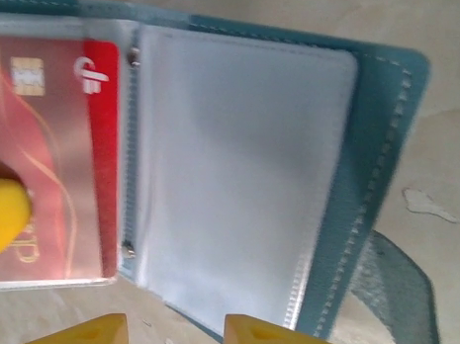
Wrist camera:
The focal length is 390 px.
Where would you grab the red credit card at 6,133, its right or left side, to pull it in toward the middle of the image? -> right
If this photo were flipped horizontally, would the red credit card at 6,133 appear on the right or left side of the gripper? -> right
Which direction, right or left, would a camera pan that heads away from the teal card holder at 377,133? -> left
